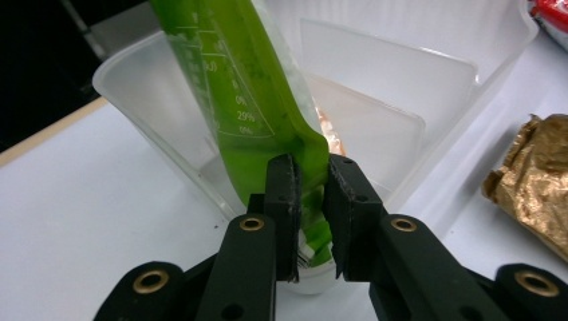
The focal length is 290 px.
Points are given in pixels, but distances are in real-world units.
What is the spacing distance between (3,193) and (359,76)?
0.30 meters

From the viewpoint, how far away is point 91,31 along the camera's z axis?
49.19 inches

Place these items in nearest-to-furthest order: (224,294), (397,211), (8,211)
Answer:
(224,294), (397,211), (8,211)

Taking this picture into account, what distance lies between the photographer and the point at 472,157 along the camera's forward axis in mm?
189

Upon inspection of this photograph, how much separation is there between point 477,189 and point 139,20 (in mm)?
1617

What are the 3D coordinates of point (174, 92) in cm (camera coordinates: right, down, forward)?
(-6.8, -4.2, 18.1)

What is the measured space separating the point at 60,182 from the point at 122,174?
0.180 ft

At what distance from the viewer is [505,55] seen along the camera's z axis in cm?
19.9

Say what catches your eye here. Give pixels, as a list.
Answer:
- green film (268, 114)

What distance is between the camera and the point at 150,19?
1.42 metres

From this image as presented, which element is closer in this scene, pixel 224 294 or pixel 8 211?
pixel 224 294

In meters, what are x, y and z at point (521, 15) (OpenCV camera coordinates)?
(0.153, -0.094, 0.186)

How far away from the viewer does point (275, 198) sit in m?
0.08

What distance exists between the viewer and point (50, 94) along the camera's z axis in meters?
1.11

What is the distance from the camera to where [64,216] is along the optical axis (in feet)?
0.70

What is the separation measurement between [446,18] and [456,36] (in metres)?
0.02

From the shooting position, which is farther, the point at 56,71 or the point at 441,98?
the point at 56,71

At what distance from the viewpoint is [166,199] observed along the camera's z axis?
20.6 centimetres
